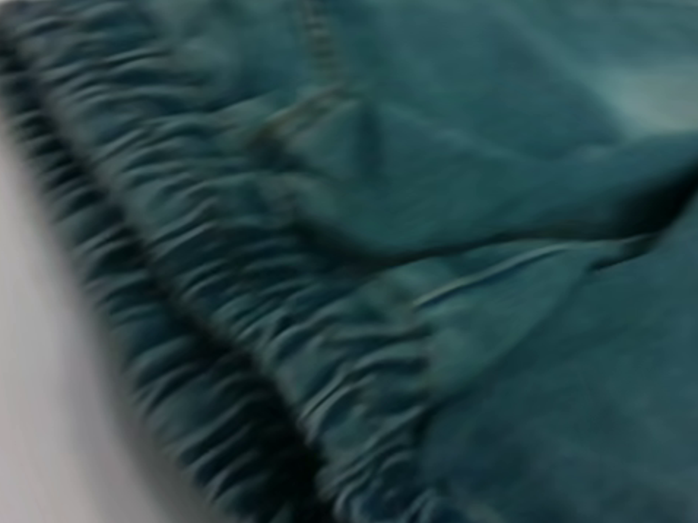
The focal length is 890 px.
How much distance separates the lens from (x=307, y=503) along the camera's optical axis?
198 mm

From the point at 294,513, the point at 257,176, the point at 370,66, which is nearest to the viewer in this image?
the point at 294,513

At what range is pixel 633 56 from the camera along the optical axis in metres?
0.40

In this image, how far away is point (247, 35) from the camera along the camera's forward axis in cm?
26.7

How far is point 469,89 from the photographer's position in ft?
1.02

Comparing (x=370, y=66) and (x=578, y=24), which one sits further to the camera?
(x=578, y=24)

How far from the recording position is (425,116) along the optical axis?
0.28m

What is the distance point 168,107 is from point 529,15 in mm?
192

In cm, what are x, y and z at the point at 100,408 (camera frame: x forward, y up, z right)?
(20.2, -3.3, -5.5)

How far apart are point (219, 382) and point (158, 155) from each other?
0.201ft

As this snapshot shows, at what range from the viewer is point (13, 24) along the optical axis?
0.793ft

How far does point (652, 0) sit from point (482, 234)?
25.4 centimetres

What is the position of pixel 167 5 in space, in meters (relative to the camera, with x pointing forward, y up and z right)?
(0.259, 0.074, -0.052)

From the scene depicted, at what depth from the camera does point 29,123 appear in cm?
23.4

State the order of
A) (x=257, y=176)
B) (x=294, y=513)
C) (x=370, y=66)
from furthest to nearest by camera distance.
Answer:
(x=370, y=66)
(x=257, y=176)
(x=294, y=513)

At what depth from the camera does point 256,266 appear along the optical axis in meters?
0.22

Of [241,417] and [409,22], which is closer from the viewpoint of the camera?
[241,417]

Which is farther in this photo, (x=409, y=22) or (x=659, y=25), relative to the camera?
(x=659, y=25)

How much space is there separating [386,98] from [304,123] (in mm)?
39

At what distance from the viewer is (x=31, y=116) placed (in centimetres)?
23.4

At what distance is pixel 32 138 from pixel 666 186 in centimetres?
20.9

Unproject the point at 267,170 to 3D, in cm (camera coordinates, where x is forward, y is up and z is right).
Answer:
(23.8, 2.4, -2.2)

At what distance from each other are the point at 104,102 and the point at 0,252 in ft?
0.15
